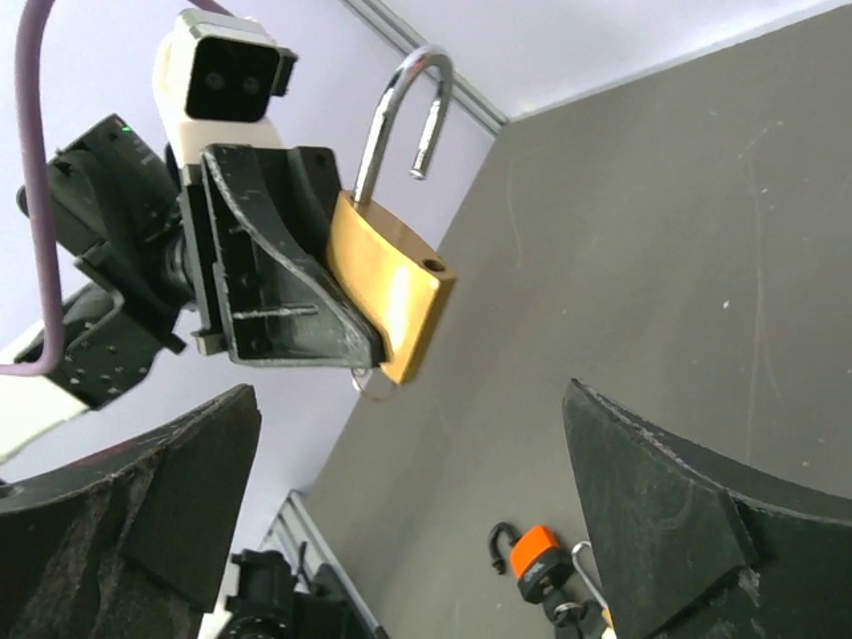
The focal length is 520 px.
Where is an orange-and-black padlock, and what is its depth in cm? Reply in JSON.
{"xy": [542, 566], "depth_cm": 39.3}
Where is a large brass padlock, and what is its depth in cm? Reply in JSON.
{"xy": [389, 272], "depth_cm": 18.7}
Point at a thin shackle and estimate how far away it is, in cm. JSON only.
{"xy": [427, 56], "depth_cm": 18.8}
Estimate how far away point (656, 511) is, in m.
0.093
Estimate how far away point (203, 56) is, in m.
0.224
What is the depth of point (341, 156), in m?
0.828
